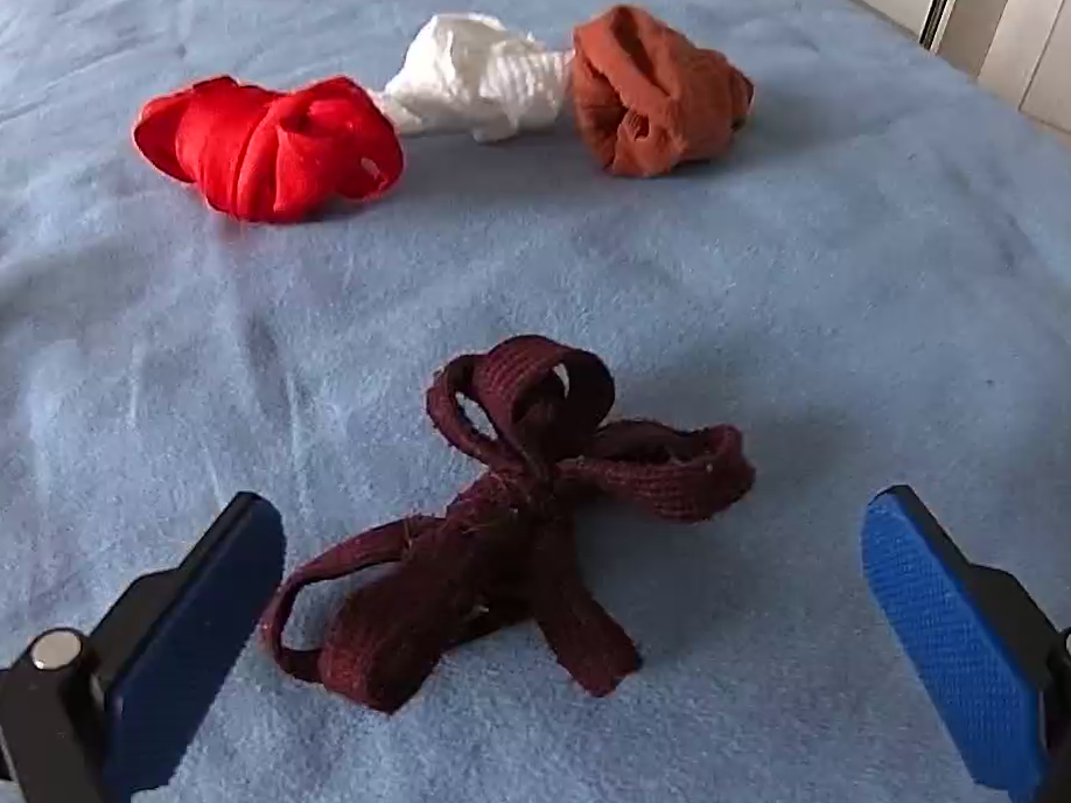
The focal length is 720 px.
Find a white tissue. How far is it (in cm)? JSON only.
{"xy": [475, 76], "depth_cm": 22.9}
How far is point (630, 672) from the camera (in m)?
0.120
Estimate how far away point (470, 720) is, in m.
0.119
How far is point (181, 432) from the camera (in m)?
0.156
